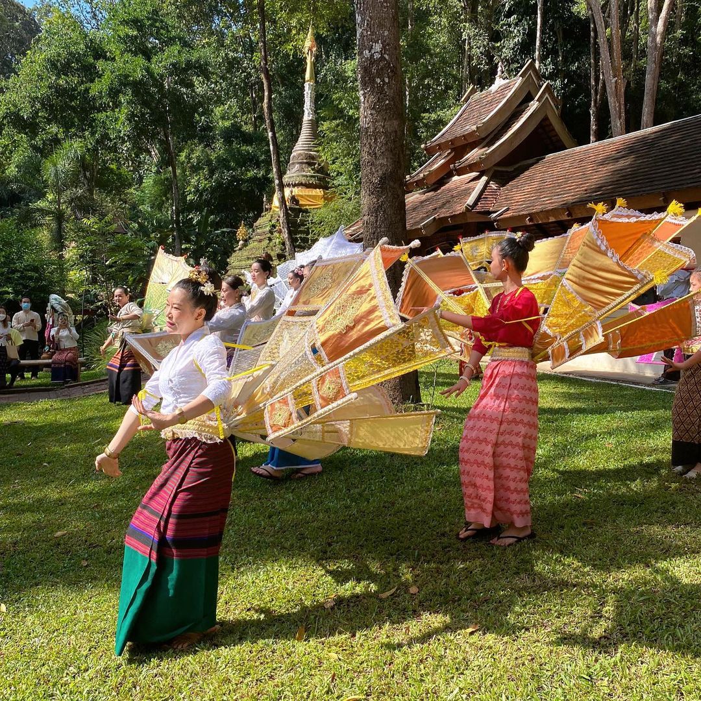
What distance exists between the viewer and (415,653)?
9.61ft

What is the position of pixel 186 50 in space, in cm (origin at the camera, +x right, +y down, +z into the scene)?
(-568, -1039, 2103)

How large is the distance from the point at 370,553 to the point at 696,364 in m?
3.06

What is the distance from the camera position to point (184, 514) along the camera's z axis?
2.95m

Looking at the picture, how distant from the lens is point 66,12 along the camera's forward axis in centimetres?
2444

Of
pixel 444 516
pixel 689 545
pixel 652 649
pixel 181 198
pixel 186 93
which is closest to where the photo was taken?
pixel 652 649

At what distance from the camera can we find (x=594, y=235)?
385 centimetres

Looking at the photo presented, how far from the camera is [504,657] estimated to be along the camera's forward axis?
9.34 ft

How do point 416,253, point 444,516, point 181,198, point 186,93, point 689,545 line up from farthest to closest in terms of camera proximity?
point 181,198
point 186,93
point 416,253
point 444,516
point 689,545

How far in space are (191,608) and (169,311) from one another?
4.88ft

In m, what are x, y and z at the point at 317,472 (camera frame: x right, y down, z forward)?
(-0.31, 1.15, 5.70)

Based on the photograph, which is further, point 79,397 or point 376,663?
point 79,397

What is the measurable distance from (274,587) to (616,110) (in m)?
14.9

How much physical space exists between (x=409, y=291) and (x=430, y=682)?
2.73 meters

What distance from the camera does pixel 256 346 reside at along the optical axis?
3967mm

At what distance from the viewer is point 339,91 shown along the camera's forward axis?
2253 cm

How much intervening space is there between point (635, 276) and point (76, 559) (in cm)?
419

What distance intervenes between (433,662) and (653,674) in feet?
3.13

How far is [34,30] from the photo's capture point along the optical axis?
48531 millimetres

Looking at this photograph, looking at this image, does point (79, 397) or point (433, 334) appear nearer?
point (433, 334)

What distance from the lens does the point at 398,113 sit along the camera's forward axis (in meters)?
6.96

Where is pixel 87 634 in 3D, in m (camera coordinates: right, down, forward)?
(-1.43, 1.54, 3.29)

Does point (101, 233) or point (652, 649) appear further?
point (101, 233)
